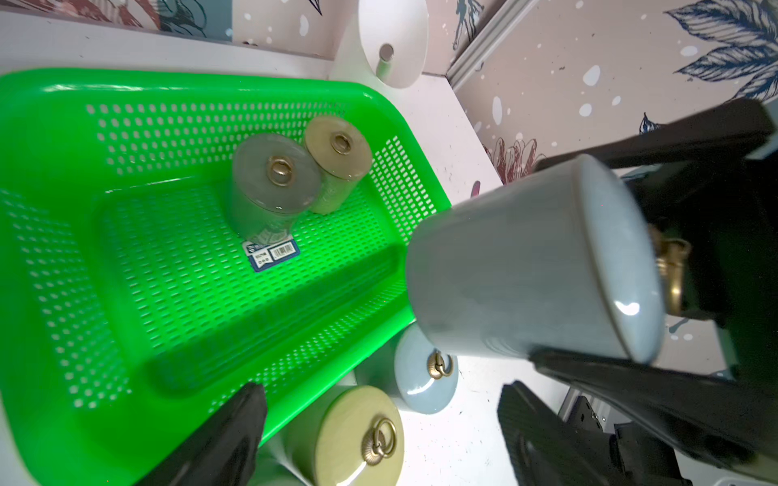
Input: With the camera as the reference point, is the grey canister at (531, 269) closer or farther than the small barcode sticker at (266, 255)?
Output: closer
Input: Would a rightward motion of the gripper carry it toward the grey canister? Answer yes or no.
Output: yes
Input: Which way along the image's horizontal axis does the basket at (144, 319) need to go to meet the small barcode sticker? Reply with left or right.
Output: right
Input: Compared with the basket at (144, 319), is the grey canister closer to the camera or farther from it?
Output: closer
